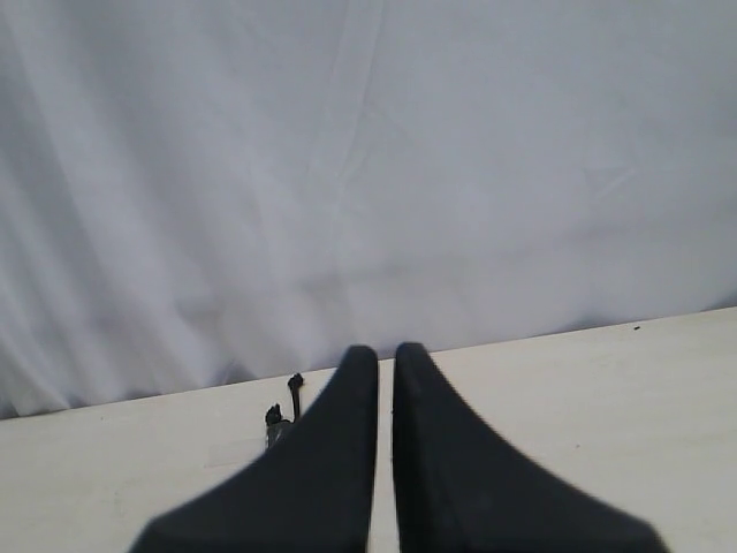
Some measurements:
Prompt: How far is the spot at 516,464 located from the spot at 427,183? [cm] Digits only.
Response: 52.5

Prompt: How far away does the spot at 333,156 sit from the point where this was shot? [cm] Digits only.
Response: 57.9

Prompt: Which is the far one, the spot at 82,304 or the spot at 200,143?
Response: spot at 82,304

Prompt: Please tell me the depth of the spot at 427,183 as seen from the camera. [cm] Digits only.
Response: 58.5

